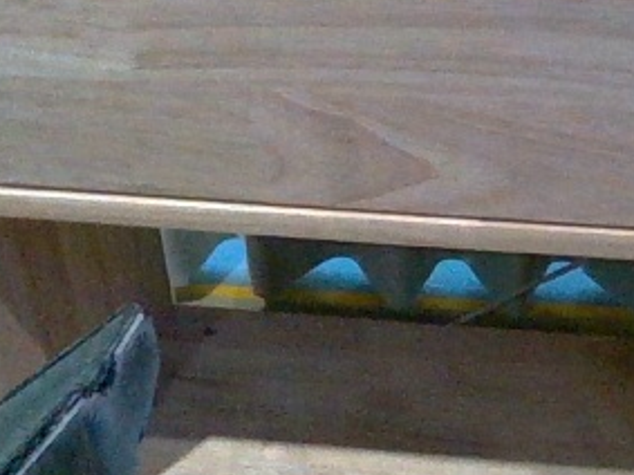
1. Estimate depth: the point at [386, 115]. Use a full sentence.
The distance between the lens and the point at [386, 115] is 437 millimeters.
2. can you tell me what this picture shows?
it's a close-up of some wood-look furniture with a gap under its top panel, where a strip with blue arches and a yellow band shows, and a dark gripper finger pokes in at the lower left.
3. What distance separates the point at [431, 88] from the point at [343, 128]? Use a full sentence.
The 3D distance between the point at [431, 88] and the point at [343, 128] comes to 51 millimeters.
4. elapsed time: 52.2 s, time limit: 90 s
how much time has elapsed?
52.2 s
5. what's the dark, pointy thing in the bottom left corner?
it looks like one of the gripper's fingers.
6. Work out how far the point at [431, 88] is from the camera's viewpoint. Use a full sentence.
Relative to the camera, the point at [431, 88] sits at a depth of 422 millimeters.
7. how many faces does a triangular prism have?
five
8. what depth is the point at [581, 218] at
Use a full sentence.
Relative to the camera, the point at [581, 218] sits at a depth of 453 millimeters.
